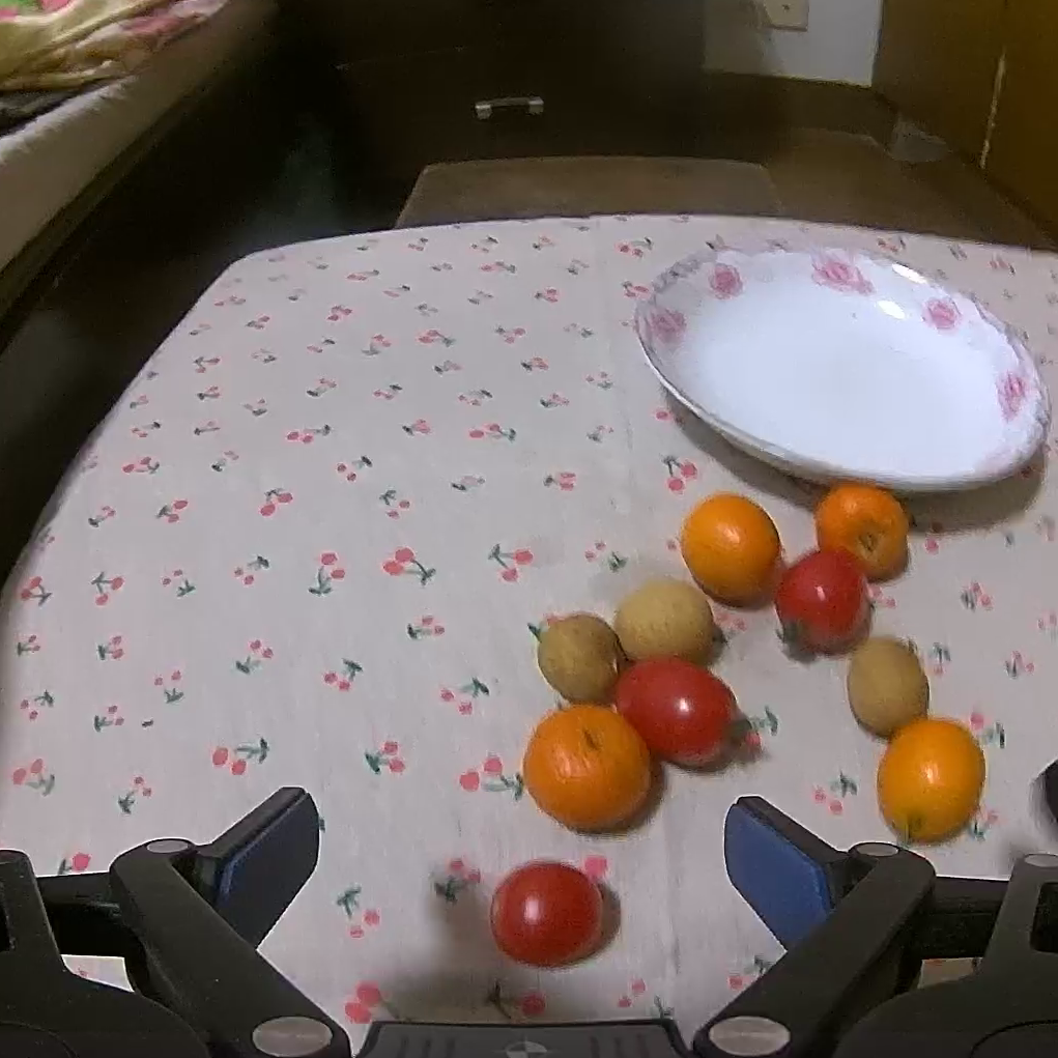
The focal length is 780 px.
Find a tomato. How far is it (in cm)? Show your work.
Location: (547, 909)
Endpoints: (490, 913), (602, 913)
Apparent size = 602 - 490 = 112 px
Physical size ≈ 2.8 cm
Depth = focal length · physical size / apparent size = 780 · 2.8 / 112 = 19.5 cm
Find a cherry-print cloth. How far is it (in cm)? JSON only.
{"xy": [299, 563], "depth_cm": 28.2}
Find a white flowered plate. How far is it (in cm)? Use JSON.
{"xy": [840, 367], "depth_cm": 32.8}
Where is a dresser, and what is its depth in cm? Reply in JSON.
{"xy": [461, 44], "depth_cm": 82.2}
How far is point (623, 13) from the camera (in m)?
0.792
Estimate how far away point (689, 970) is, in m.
0.191
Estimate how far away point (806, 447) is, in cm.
29.6
